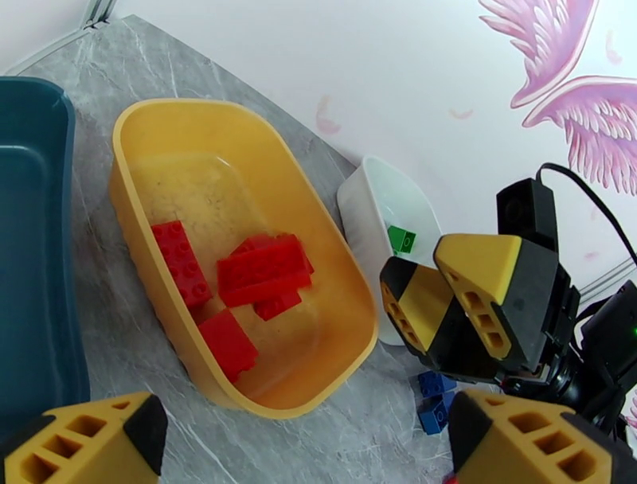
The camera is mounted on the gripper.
Q: Considering only vertical motion in the image, which direction moves the gripper away from the yellow dish at pixel x=204, y=163?
[A] down [B] up
A: A
Q: To bring the white dish at pixel x=370, y=207 to the yellow dish at pixel x=204, y=163, is the motion to the right or to the left in the image?
[A] left [B] right
A: A
Q: Is the yellow dish at pixel x=204, y=163 found to the left or right of the blue lego at pixel x=434, y=415 in this wrist-cam image?
[A] left [B] right
A: A
Q: gripper too close to the red lego at pixel x=169, y=234. which way should it move sideways, left or right?
[A] right [B] left
A: A
